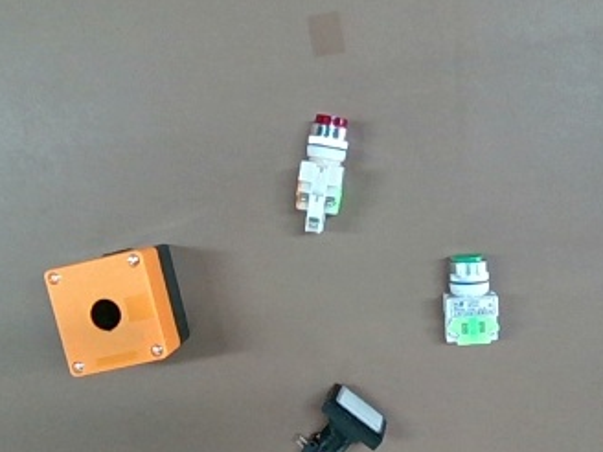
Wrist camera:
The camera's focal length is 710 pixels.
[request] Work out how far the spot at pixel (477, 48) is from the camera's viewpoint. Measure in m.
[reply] about 0.52 meters
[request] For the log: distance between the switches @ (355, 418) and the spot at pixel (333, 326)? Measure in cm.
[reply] about 7 centimeters
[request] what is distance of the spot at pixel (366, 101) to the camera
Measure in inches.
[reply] about 21 inches
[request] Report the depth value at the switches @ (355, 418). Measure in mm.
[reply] about 513 millimeters
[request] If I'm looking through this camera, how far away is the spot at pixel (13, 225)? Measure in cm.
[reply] about 56 centimeters
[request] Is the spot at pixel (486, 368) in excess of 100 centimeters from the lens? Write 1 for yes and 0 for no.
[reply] 0
